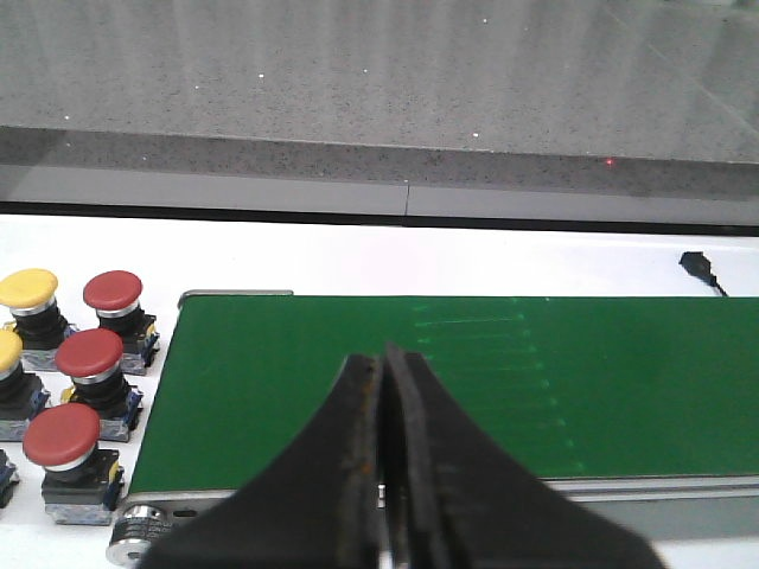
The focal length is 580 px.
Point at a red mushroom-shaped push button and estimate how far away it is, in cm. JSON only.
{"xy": [62, 435], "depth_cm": 31.4}
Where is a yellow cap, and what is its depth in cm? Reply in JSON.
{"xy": [30, 287], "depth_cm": 40.1}
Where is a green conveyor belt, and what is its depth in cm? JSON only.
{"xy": [586, 385], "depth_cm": 37.4}
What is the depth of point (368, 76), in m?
0.689
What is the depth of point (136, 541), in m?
0.278
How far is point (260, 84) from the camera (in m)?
0.647
